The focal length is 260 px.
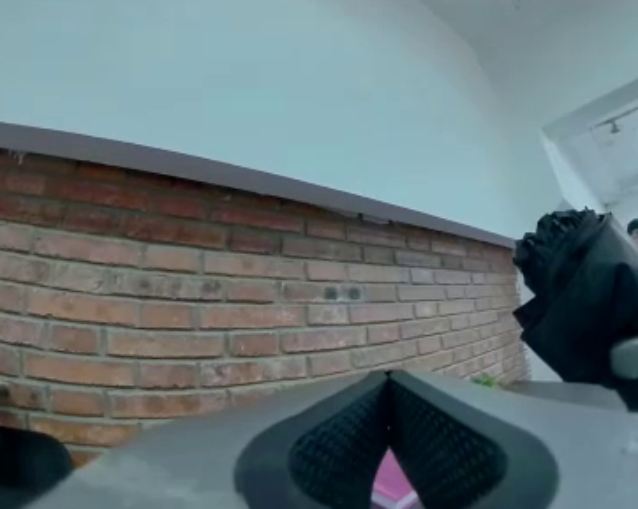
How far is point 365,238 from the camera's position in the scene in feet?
2.456

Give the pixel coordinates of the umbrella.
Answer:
(593, 289)

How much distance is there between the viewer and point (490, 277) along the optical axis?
39.35 inches

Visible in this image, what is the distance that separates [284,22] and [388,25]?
0.605m

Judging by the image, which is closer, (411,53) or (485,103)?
(411,53)

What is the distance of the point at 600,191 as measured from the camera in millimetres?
3062

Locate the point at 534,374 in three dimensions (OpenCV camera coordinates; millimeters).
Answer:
(1003, 615, 965)

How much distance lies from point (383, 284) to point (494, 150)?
0.973 metres

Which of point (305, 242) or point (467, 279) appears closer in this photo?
point (305, 242)

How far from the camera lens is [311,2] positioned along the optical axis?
2.319ft

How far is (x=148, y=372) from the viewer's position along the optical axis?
46.0cm

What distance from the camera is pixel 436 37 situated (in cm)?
115.4

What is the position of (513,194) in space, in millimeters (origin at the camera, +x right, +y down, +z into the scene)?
(956, -291, 1066)

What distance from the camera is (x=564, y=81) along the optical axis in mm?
925

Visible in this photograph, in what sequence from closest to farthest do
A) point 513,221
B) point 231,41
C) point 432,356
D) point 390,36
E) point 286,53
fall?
1. point 231,41
2. point 286,53
3. point 432,356
4. point 390,36
5. point 513,221

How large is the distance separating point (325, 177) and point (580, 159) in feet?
13.738

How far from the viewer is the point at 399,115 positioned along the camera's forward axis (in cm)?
75.5

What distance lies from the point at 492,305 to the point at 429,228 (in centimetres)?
49.8
